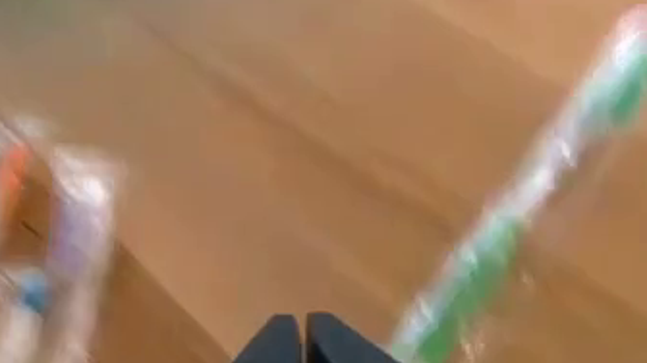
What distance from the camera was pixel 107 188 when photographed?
0.22 m

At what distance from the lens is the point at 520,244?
0.629 ft

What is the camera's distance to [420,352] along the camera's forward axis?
7.20 inches

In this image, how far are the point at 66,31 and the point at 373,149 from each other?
14.4 centimetres

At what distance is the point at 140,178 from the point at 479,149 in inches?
4.63

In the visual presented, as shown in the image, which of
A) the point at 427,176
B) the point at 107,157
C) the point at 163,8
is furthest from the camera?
the point at 163,8

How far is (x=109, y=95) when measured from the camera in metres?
0.24

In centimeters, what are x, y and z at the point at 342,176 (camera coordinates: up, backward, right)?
(0.1, -21.1, 0.6)

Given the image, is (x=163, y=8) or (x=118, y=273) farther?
(x=163, y=8)

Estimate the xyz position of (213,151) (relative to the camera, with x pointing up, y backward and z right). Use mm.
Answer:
(11, -223, -40)

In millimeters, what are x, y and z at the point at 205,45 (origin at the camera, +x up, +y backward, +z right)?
(53, -244, -46)

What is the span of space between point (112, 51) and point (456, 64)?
134mm

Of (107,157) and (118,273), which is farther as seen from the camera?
(107,157)

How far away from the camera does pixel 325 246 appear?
0.20 m

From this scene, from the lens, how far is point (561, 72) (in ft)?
0.70

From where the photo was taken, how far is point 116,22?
25.7 cm

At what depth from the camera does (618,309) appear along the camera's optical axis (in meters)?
0.18

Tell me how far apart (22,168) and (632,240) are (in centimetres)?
21.0

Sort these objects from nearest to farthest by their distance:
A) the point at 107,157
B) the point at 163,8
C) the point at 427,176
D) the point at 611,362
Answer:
the point at 611,362 → the point at 427,176 → the point at 107,157 → the point at 163,8

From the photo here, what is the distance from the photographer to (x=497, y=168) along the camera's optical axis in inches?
8.00

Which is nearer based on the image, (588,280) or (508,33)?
(588,280)

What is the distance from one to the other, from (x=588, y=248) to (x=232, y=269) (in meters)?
0.11

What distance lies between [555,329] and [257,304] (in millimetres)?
87
